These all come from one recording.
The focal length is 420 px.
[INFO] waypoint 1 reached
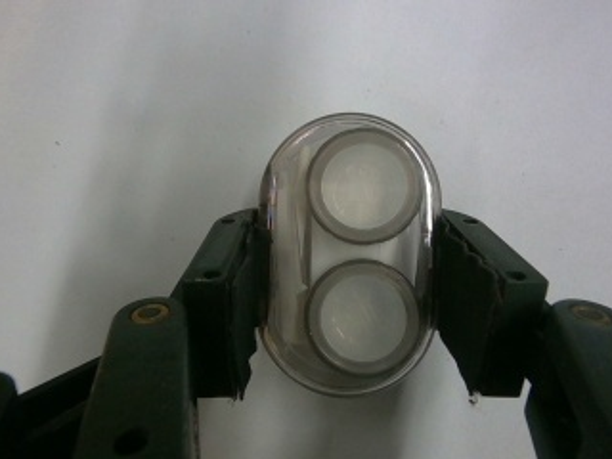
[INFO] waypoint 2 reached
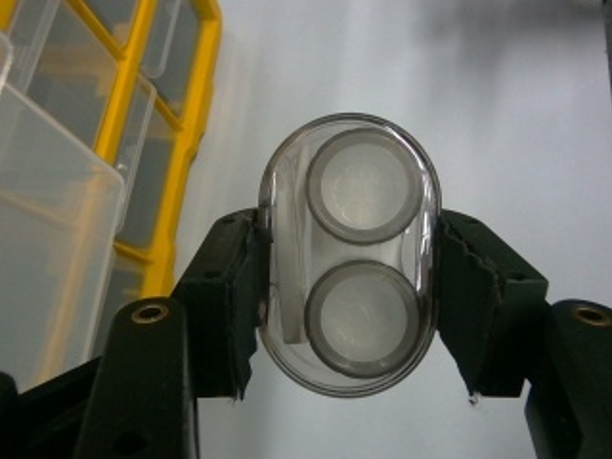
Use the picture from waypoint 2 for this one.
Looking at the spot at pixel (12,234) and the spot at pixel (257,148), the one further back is the spot at pixel (257,148).
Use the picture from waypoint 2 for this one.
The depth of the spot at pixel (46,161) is 223mm.
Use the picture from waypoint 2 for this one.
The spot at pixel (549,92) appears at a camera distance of 368mm.
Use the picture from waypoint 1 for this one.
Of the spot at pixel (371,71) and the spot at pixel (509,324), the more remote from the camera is the spot at pixel (371,71).
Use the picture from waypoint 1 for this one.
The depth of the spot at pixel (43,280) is 126mm.
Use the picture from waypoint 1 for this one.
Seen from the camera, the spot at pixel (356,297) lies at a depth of 83mm.
